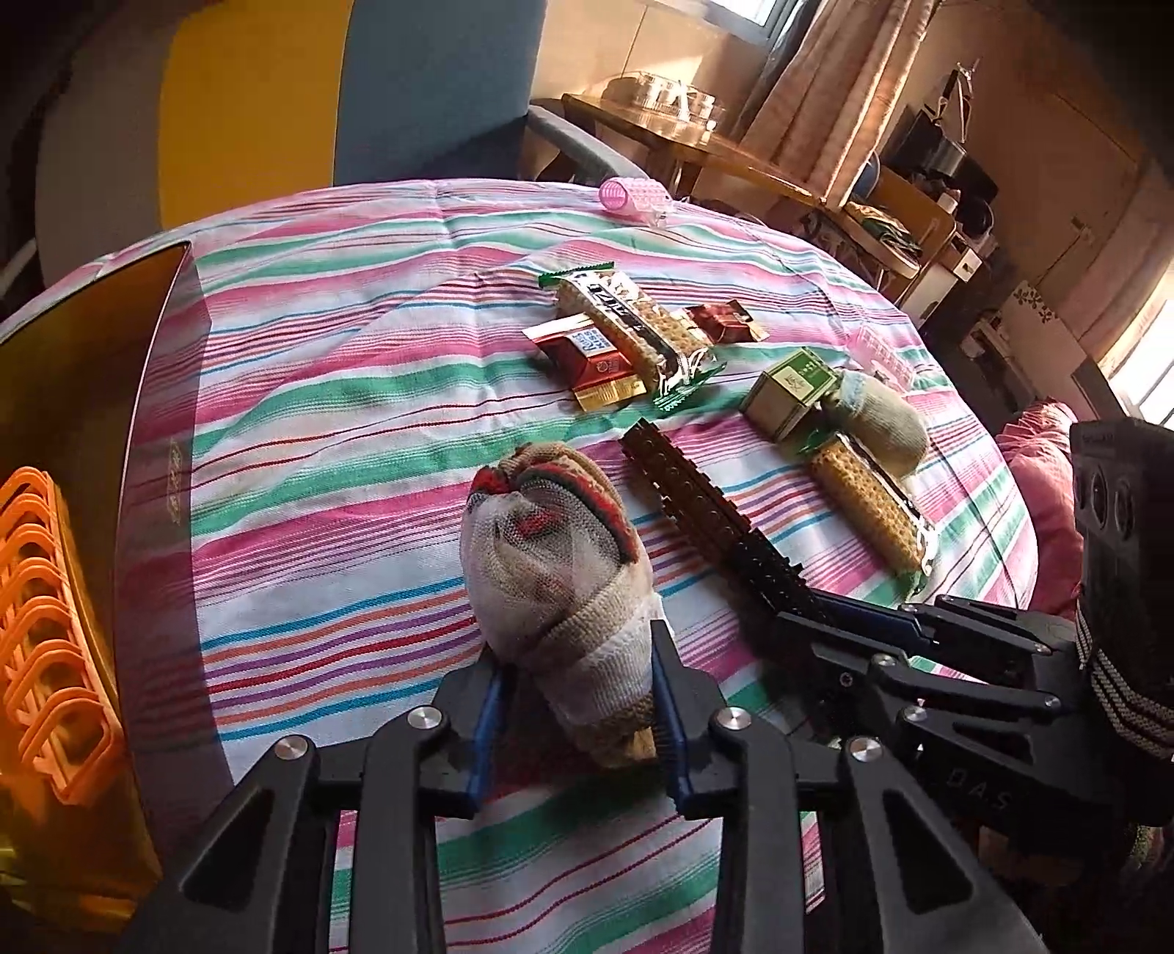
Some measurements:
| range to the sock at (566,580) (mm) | 96 |
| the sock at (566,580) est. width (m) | 0.04 |
